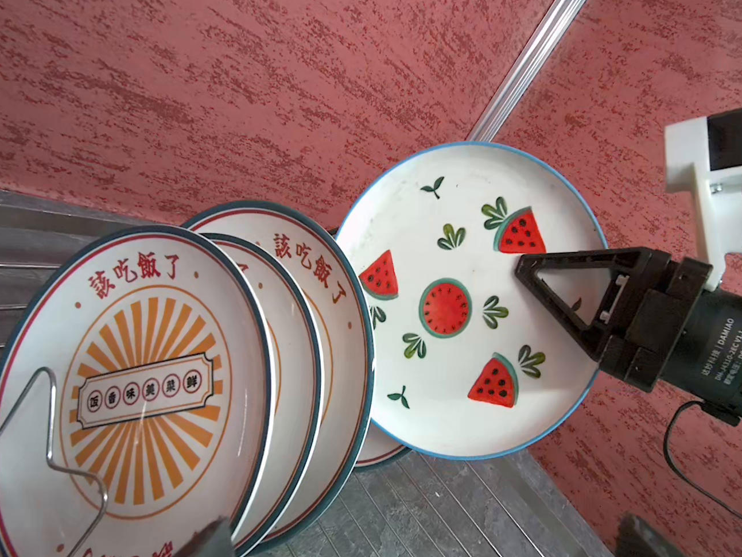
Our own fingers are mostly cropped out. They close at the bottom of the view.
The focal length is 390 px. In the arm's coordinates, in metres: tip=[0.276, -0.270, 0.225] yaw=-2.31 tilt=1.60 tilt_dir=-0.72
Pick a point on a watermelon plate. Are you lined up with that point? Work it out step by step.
Watermelon plate: at (443, 310)
Going straight down, the gripper lands: below the image
Gap right in the image ≈ 0.029 m
Gap up in the image ≈ 0.190 m
Image right, in the arm's axes = (cos(yaw), sin(yaw)) = (cos(-2.31), sin(-2.31)) = (-0.674, -0.739)
Image up, in the arm's axes = (-sin(yaw), cos(yaw)) = (0.739, -0.674)
Move = gap right × image right + gap up × image up = 0.029 × (-0.674, -0.739) + 0.190 × (0.739, -0.674) = (0.121, -0.149) m
New position = tip + move = (0.276, -0.270) + (0.121, -0.149) = (0.397, -0.419) m
Distance to move = √(0.121² + (-0.149)²) = 0.192 m
Lined up (within 0.02 m)? 0.192 ≥ 0.02, so no
